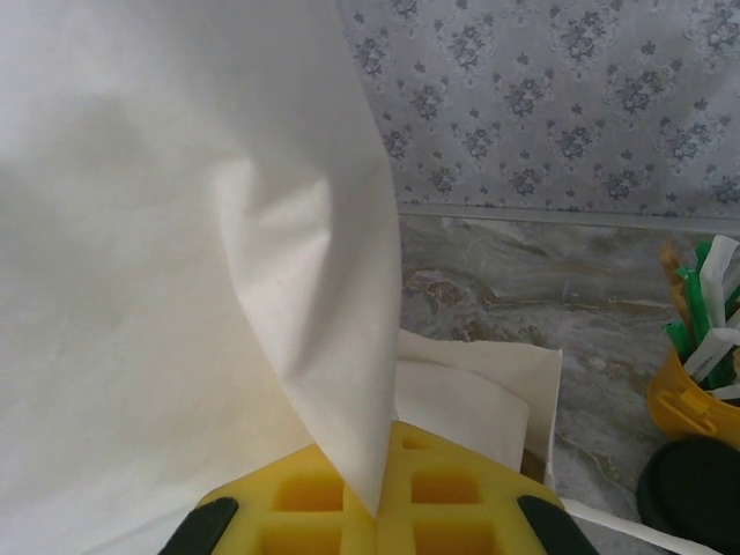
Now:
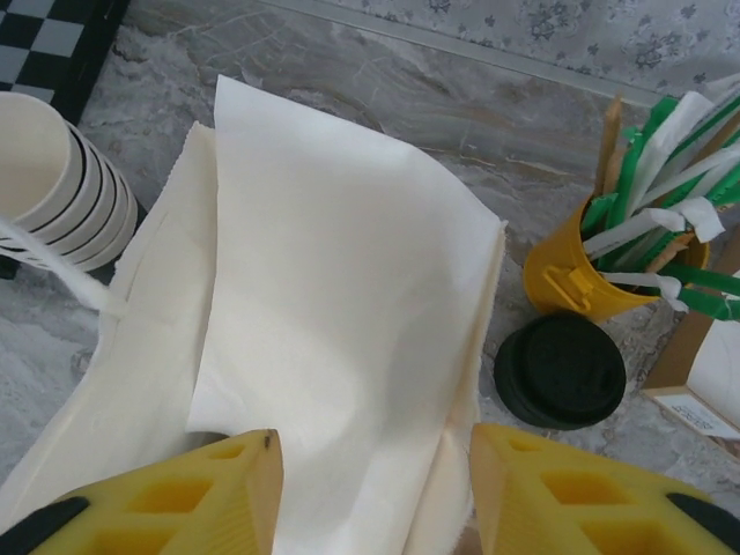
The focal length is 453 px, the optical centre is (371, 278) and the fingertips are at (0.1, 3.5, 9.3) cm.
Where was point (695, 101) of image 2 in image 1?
[723, 242]
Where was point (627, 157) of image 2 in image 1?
[688, 290]
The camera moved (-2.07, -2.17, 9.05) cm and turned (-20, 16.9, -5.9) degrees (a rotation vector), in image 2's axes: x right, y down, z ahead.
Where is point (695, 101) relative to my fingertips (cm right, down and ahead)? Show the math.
In image 1: (723, 242)
Lens distortion: small
With the camera's turn undone = (723, 242) rotated by (20, -16.9, 5.9) degrees = (570, 119)
Parallax in x = 570 - 695 = -125 px
Pixels from centre = 570 - 371 = 199 px
Depth = (focal length * move right - pixels from centre * move ahead) / parallax = (453 * (-2.07) - 199 * 9.05) / (-125) = (-937.71 - 1800.95) / (-125) = -2738.66 / (-125) = 21.9 cm
Right of the camera ≈ 15.9 cm
Down from the camera ≈ -8.7 cm
Offset = (right, down, depth) - fingertips = (15.9, -8.7, 21.9) - (0.1, 3.5, 9.3) = (15.8, -12.2, 12.6) cm
Between the fingers? no
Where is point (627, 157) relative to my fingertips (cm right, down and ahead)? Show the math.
In image 1: (688, 290)
Lens distortion: small
With the camera's turn undone = (688, 290) rotated by (20, -16.9, 5.9) degrees = (531, 159)
Parallax in x = 531 - 627 = -96 px
Pixels from centre = 531 - 371 = 160 px
Depth = (focal length * move right - pixels from centre * move ahead) / parallax = (453 * (-2.07) - 160 * 9.05) / (-96) = (-937.71 - 1448) / (-96) = -2385.71 / (-96) = 24.9 cm
Right of the camera = (x - centre x) * depth / focal length = (627 - 371) * 24.9 / 453 = 14.1 cm
Down from the camera = (y - centre y) * depth / focal length = (157 - 278) * 24.9 / 453 = -6.7 cm
Offset = (right, down, depth) - fingertips = (14.1, -6.7, 24.9) - (0.1, 3.5, 9.3) = (14.0, -10.2, 15.6) cm
Between the fingers? no
